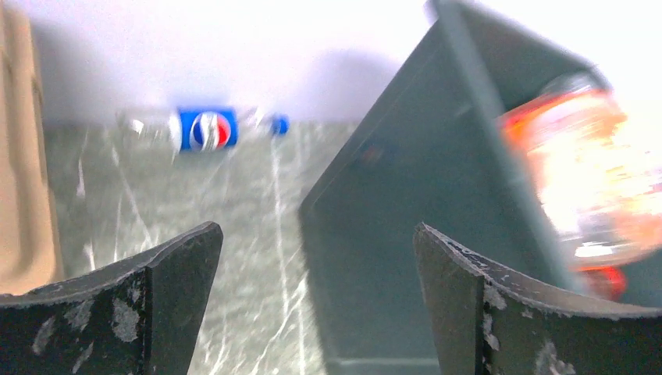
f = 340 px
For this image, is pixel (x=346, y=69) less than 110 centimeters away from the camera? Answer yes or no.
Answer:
yes
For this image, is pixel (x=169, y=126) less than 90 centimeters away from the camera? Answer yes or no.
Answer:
yes
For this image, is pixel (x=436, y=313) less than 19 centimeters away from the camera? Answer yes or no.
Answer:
yes
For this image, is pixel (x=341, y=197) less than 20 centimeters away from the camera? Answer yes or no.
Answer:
no
